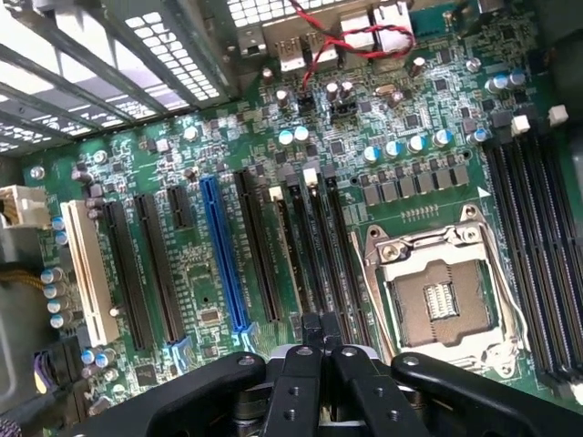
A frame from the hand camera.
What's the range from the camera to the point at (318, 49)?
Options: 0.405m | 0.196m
0.196m
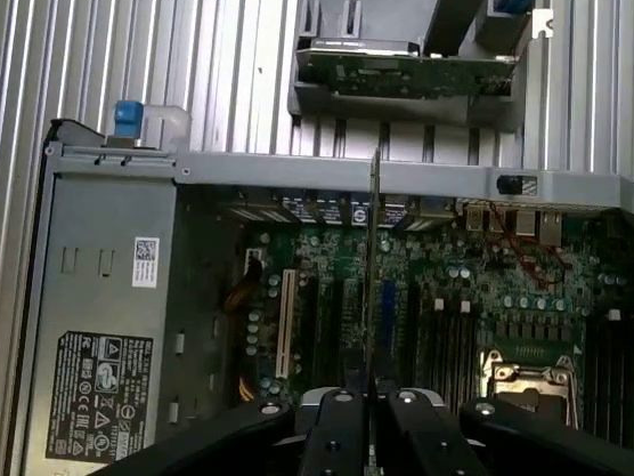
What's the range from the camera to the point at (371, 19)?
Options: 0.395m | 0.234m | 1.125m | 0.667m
0.395m
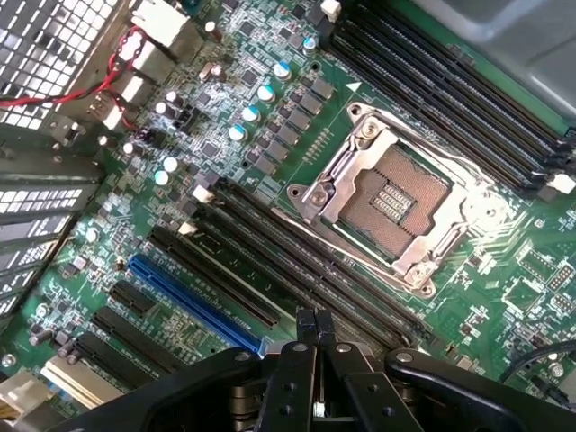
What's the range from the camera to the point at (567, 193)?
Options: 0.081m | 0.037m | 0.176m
0.176m
